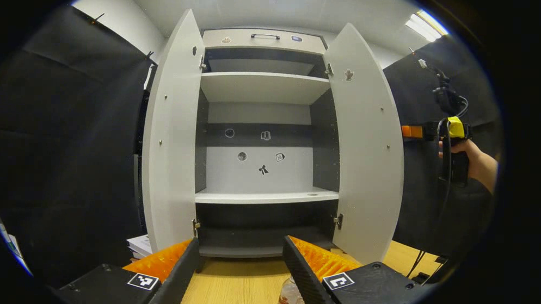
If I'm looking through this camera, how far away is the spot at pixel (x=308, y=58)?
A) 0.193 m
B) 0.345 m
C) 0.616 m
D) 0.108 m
C) 0.616 m

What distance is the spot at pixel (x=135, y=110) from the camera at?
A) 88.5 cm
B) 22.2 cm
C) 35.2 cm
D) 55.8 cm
A) 88.5 cm

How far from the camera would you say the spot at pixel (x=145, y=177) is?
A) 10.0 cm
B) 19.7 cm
B) 19.7 cm

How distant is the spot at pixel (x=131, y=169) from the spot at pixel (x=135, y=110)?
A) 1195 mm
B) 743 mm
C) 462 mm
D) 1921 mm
C) 462 mm

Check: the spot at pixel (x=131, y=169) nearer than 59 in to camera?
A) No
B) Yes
B) Yes

